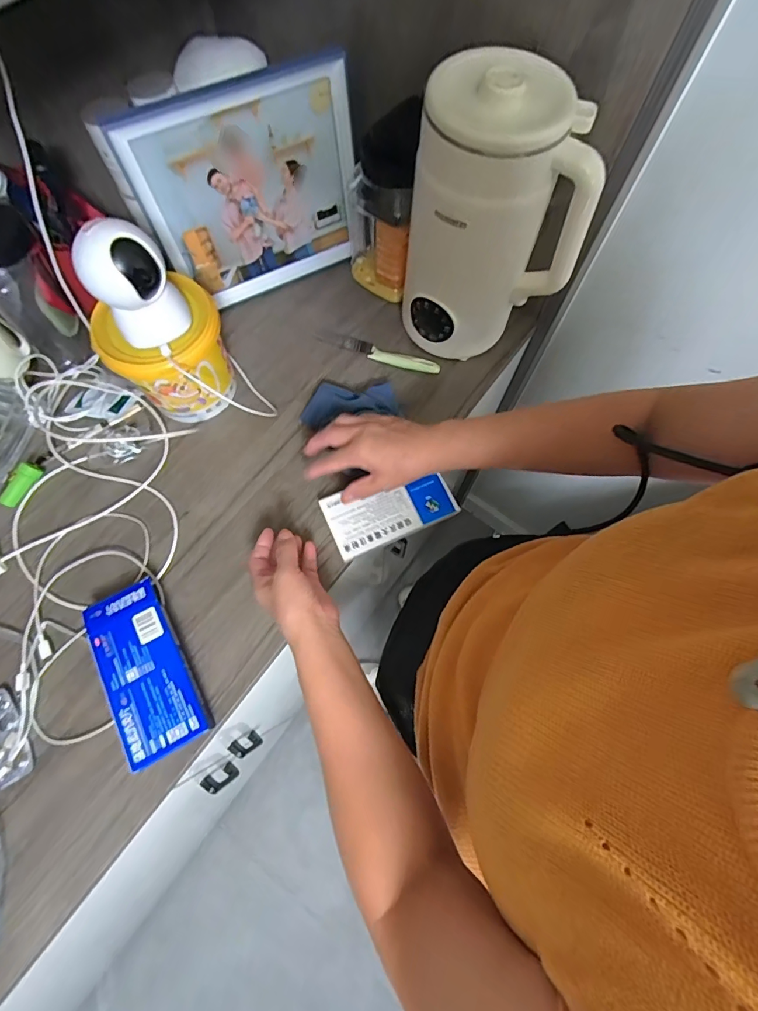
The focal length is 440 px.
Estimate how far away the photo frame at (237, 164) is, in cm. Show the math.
Edges: (88, 132), (345, 60)
True size ≈ 34.2 cm
Apparent size = sqrt((345 - 88)^2 + (132 - 60)^2) = 267 px
Distance from the camera = focal length * true size / apparent size = 440 * 34.2 / 267 = 56.4 cm
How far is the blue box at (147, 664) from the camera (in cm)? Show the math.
Edges: (106, 597), (174, 752)
True size ≈ 17.8 cm
Apparent size = sqrt((174 - 106)^2 + (752 - 597)^2) = 169 px
Distance from the camera = focal length * true size / apparent size = 440 * 17.8 / 169 = 46.3 cm
